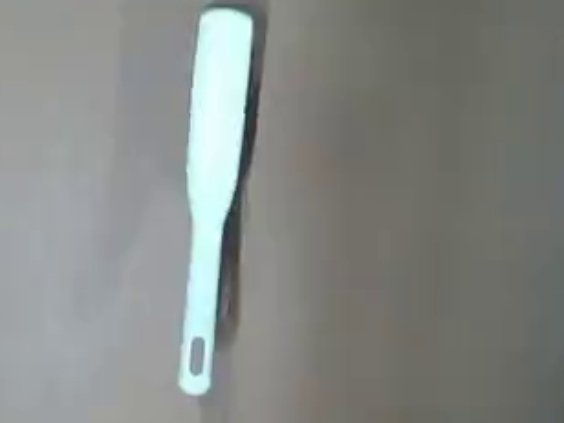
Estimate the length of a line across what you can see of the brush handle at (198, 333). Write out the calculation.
True size ≈ 12.6 cm
Edges: (193, 394), (208, 225)
Size in pixels = sqrt((208 - 193)^2 + (394 - 225)^2) = 170 px
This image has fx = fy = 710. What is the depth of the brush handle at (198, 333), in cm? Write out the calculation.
Distance from the camera = focal length * true size / size in pixels = 710 * 12.6 / 170 = 52.6 cm
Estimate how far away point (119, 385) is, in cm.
61.2
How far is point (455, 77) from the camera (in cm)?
55.2
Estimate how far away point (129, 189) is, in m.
0.576
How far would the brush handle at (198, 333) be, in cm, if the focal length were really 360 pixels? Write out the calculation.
Distance from the camera = focal length * true size / size in pixels = 360 * 12.6 / 170 = 26.7 cm
